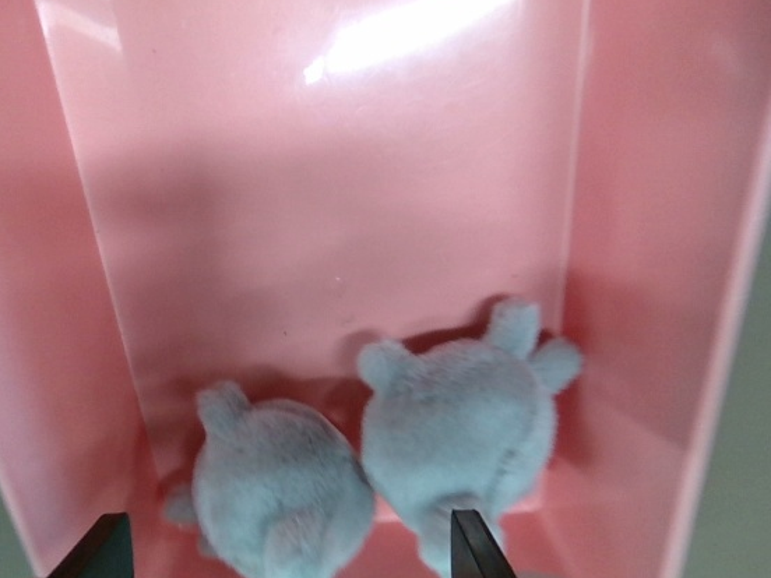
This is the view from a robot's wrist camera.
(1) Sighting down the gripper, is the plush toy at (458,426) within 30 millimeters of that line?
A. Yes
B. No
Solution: B. No
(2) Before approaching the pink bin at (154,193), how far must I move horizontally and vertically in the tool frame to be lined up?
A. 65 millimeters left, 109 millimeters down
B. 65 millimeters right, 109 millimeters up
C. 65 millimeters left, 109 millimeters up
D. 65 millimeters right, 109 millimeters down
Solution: C. 65 millimeters left, 109 millimeters up
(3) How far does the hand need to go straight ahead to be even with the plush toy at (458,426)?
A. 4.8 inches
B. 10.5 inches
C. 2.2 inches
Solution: C. 2.2 inches
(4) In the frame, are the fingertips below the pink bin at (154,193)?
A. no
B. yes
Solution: B. yes
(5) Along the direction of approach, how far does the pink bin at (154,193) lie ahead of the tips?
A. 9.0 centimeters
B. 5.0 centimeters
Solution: A. 9.0 centimeters
